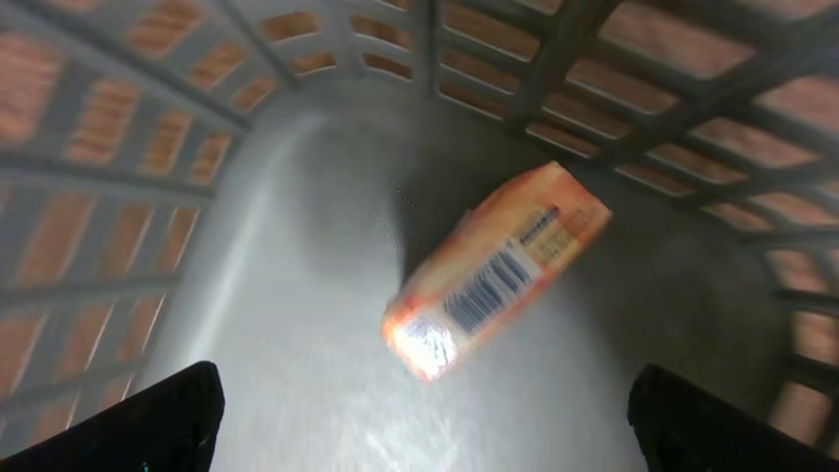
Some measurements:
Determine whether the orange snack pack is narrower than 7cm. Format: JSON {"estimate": true}
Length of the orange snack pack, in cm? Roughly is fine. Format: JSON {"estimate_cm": 7}
